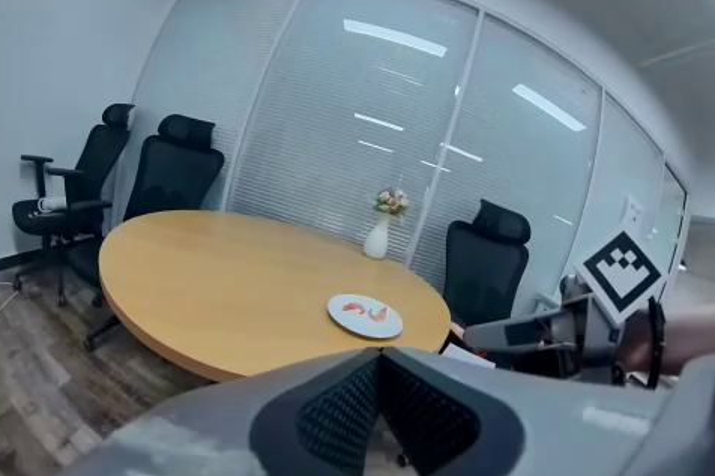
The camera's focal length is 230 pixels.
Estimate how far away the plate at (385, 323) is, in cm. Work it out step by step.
True size ≈ 14.8 cm
Edges: (328, 307), (401, 325)
Size in the image = √((401 − 328)² + (325 − 307)²) = 75 px
Distance = focal length × true size / size in the image = 230 × 14.8 / 75 = 45.4 cm
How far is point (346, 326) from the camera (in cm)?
37.0
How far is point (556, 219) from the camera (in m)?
1.19
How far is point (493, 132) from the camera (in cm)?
111.8
